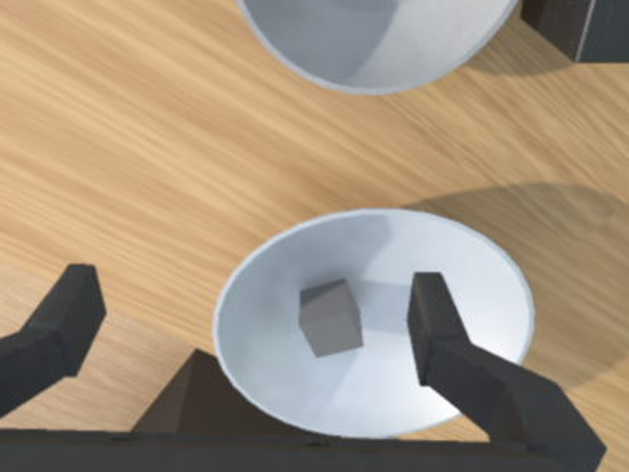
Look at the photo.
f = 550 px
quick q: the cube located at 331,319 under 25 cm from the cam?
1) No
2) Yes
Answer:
1
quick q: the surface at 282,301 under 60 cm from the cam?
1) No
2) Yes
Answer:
2
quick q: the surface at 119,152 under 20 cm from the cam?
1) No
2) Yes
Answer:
1
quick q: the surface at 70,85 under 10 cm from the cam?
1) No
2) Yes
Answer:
1
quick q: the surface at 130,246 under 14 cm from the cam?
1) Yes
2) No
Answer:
2
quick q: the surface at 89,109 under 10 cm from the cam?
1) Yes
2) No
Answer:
2
